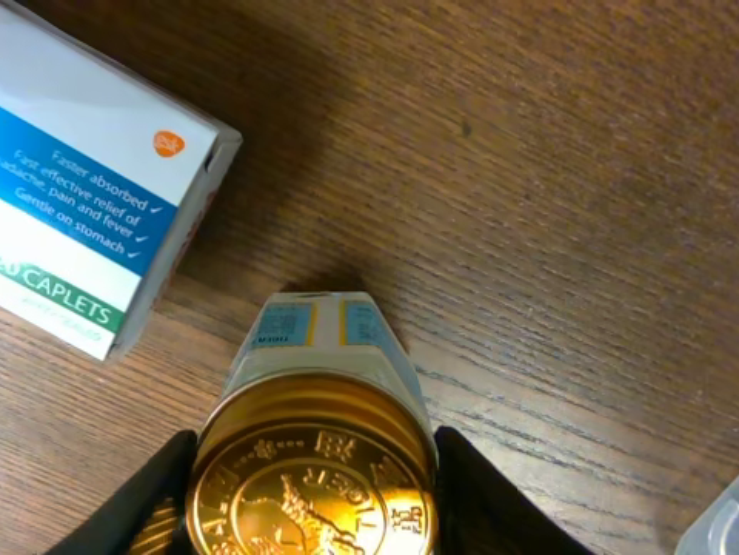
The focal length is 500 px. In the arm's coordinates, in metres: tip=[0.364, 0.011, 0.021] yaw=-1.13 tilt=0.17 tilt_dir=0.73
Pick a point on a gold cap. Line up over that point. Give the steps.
Gold cap: at (311, 484)
Going straight down, the gripper lands at: (317, 455)
Gap right in the image ≈ 0.001 m
Gap up in the image ≈ 0.009 m (as if seen from straight overhead; perspective puts the point's pixel below the landing spot)
Image right, in the arm's axes = (cos(yaw), sin(yaw)) = (cos(-1.13), sin(-1.13)) = (0.427, -0.904)
Image up, in the arm's axes = (-sin(yaw), cos(yaw)) = (0.904, 0.427)
Move = gap right * image right + gap up * image up = 0.001 * (0.427, -0.904) + 0.009 * (0.904, 0.427) = (0.009, 0.003) m
Goal = tip + move = (0.364, 0.011) + (0.009, 0.003) = (0.373, 0.014) m
Distance to move = sqrt(0.009^2 + 0.003^2) = 0.009 m
Already lined up (within 0.02 m)? 0.009 < 0.02, so yes
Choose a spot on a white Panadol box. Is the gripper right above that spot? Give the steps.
White Panadol box: at (20, 164)
Going straight down, the gripper lands at: (317, 455)
Gap right in the image ≈ -0.050 m
Gap up in the image ≈ 0.053 m
Image right, in the arm's axes = (cos(yaw), sin(yaw)) = (cos(-1.13), sin(-1.13)) = (0.427, -0.904)
Image up, in the arm's axes = (-sin(yaw), cos(yaw)) = (0.904, 0.427)
Move = gap right * image right + gap up * image up = -0.050 * (0.427, -0.904) + 0.053 * (0.904, 0.427) = (0.027, 0.068) m
Goal = tip + move = (0.364, 0.011) + (0.027, 0.068) = (0.391, 0.079) m
Distance to move = sqrt(0.027^2 + 0.068^2) = 0.073 m
Lined up (within 0.02 m)? 0.073 >= 0.02, so no
